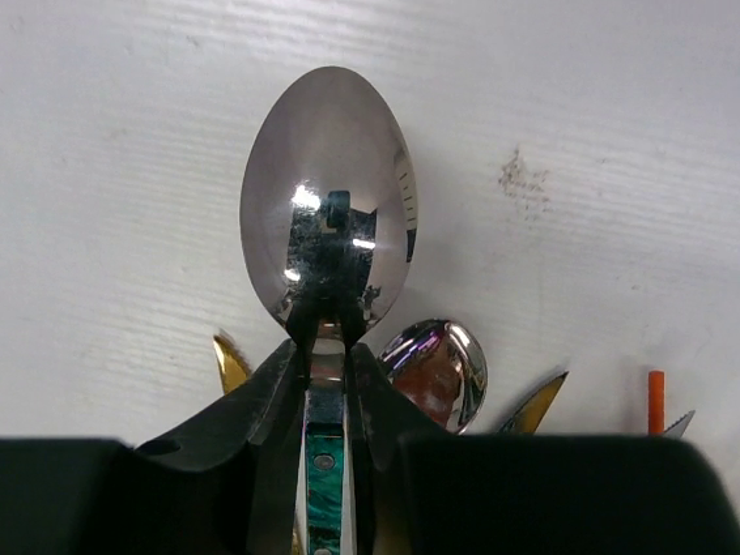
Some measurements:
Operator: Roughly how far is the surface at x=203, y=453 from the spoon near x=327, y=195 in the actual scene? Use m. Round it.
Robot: 0.07
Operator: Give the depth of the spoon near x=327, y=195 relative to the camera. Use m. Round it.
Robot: 0.12
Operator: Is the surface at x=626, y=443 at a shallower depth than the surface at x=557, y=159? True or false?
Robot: true
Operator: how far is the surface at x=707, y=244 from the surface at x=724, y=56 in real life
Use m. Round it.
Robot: 0.06
